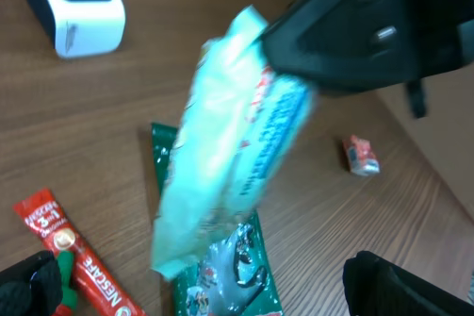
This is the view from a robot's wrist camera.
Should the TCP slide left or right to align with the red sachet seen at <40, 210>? left
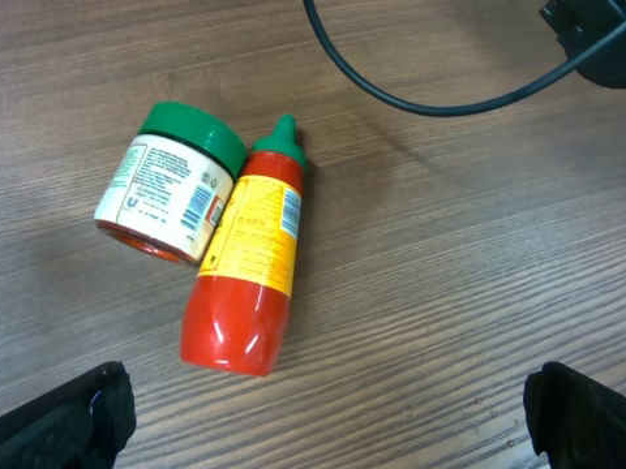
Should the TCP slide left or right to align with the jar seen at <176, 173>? left
